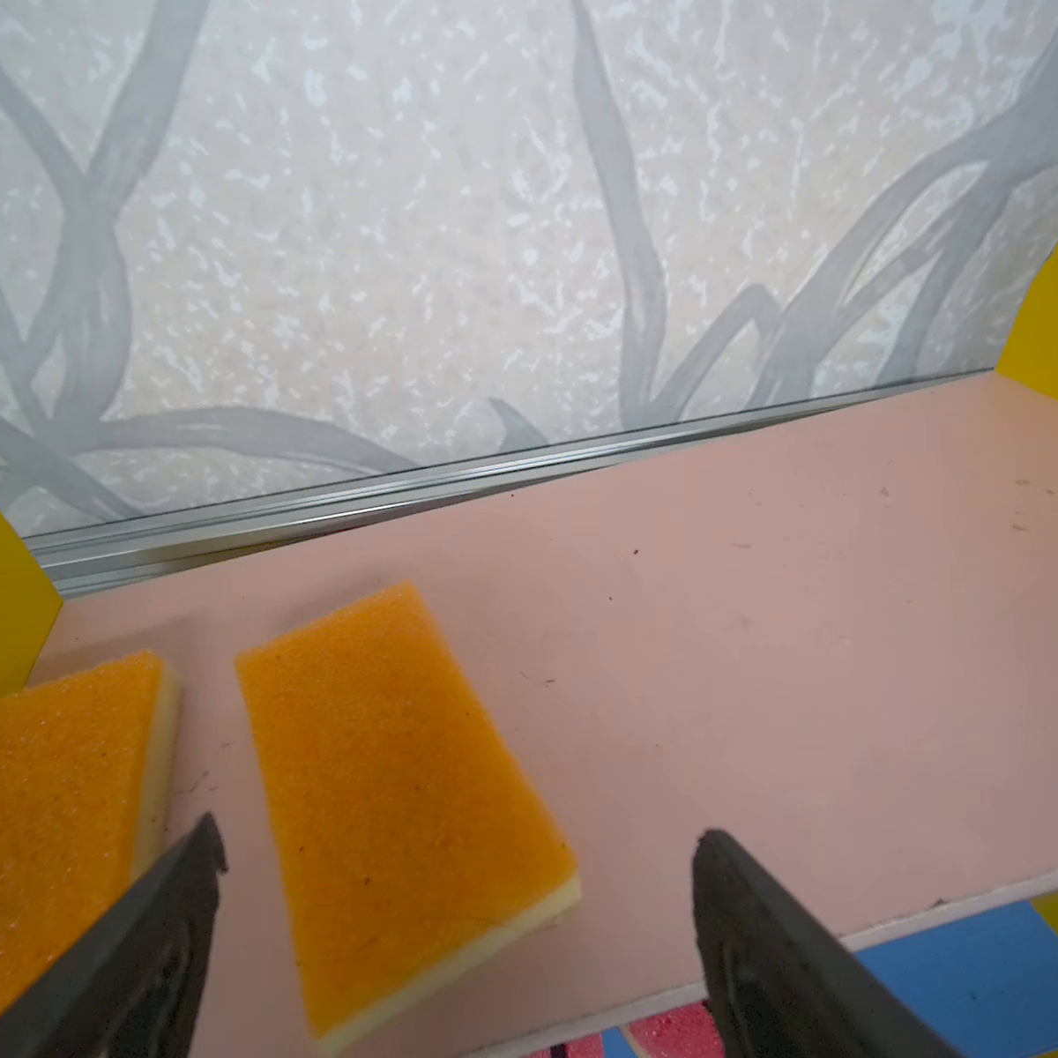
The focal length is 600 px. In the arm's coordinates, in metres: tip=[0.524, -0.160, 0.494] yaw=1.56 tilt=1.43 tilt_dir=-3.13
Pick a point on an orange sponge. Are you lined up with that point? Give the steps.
Orange sponge: at (426, 857)
Going straight down, the gripper lands at: (492, 1046)
Offset right in the picture ≈ -0.013 m
Offset up in the picture ≈ 0.031 m
Picture right, in the arm's axes = (cos(yaw), sin(yaw)) = (cos(1.56), sin(1.56)) = (0.011, 1.000)
Picture up, in the arm's axes = (-sin(yaw), cos(yaw)) = (-1.000, 0.011)
Move = offset right × picture right + offset up × picture up = -0.013 × (0.011, 1.000) + 0.031 × (-1.000, 0.011) = (-0.031, -0.013) m
Target = tip + move = (0.524, -0.160) + (-0.031, -0.013) = (0.493, -0.173) m
Distance to move = √((-0.031)² + (-0.013)²) = 0.034 m
Lined up (within 0.02 m)? 0.034 ≥ 0.02, so no
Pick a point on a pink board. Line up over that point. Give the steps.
Pink board: at (920, 633)
Going straight down, the gripper lands at: (492, 1046)
Offset right in the picture ≈ 0.154 m
Offset up in the picture ≈ 0.097 m
Picture right, in the arm's axes = (cos(yaw), sin(yaw)) = (cos(1.56), sin(1.56)) = (0.011, 1.000)
Picture up, in the arm's axes = (-sin(yaw), cos(yaw)) = (-1.000, 0.011)
Move = offset right × picture right + offset up × picture up = 0.154 × (0.011, 1.000) + 0.097 × (-1.000, 0.011) = (-0.095, 0.155) m
Target = tip + move = (0.524, -0.160) + (-0.095, 0.155) = (0.429, -0.005) m
Distance to move = √((-0.095)² + 0.155²) = 0.182 m
Already lined up (within 0.02 m)? 0.182 ≥ 0.02, so no
